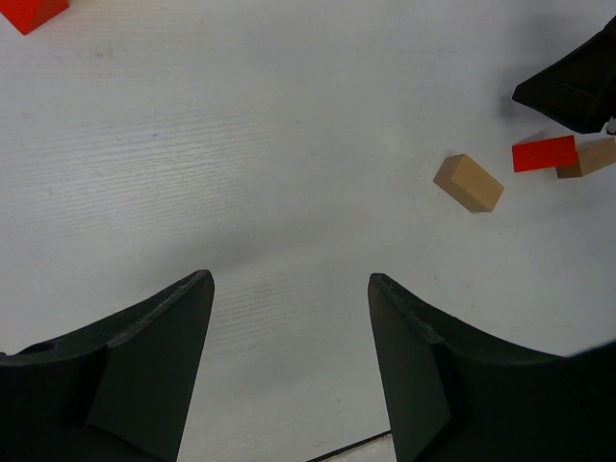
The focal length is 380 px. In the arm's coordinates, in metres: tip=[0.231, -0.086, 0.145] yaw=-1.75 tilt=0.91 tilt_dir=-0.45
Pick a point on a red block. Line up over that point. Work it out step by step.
Red block: at (556, 151)
Spot straight below the gripper: (238, 257)
Error right in the picture ≈ 0.271 m
Error up in the picture ≈ 0.090 m
Picture right, in the arm's axes = (cos(yaw), sin(yaw)) = (cos(-1.75), sin(-1.75)) = (-0.178, -0.984)
Picture up, in the arm's axes = (-sin(yaw), cos(yaw)) = (0.984, -0.178)
Move = error right × picture right + error up × picture up = 0.271 × (-0.178, -0.984) + 0.090 × (0.984, -0.178) = (0.040, -0.283) m
New position = tip + move = (0.231, -0.086) + (0.040, -0.283) = (0.271, -0.369) m
Length of the move = √(0.040² + (-0.283)²) = 0.286 m
Lined up already (within 0.02 m)? 0.286 ≥ 0.02, so no
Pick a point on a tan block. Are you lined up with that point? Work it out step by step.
Tan block: at (460, 177)
Spot straight below the gripper: (238, 257)
Error right in the picture ≈ 0.174 m
Error up in the picture ≈ 0.063 m
Picture right, in the arm's axes = (cos(yaw), sin(yaw)) = (cos(-1.75), sin(-1.75)) = (-0.178, -0.984)
Picture up, in the arm's axes = (-sin(yaw), cos(yaw)) = (0.984, -0.178)
Move = error right × picture right + error up × picture up = 0.174 × (-0.178, -0.984) + 0.063 × (0.984, -0.178) = (0.031, -0.182) m
New position = tip + move = (0.231, -0.086) + (0.031, -0.182) = (0.262, -0.268) m
Length of the move = √(0.031² + (-0.182)²) = 0.185 m
Lined up (within 0.02 m)? 0.185 ≥ 0.02, so no
